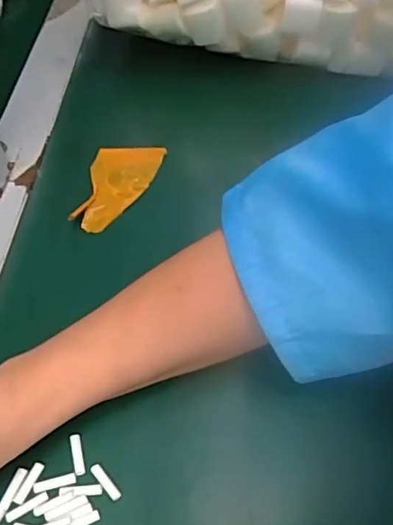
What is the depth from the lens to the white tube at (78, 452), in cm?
28.4
